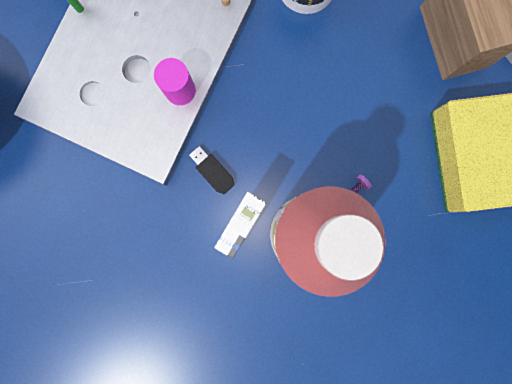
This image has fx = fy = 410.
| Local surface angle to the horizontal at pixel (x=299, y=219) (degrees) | 60 |
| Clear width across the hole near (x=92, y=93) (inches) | 0.9 |
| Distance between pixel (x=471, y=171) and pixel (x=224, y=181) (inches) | 7.9 |
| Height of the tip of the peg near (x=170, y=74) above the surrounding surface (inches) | 1.5 |
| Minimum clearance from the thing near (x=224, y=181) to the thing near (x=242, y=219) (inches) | 0.7 |
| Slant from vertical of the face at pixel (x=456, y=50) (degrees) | 0 |
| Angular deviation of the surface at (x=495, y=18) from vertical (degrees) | 90 |
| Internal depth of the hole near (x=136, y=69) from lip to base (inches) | 0.3 |
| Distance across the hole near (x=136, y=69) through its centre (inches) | 1.0 |
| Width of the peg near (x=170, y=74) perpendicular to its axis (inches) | 1.1 |
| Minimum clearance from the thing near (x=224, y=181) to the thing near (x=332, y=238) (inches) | 1.7 |
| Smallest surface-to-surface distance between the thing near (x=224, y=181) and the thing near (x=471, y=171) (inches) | 7.1 |
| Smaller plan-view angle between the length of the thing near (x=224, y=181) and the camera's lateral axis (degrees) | 48 |
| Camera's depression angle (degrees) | 86 |
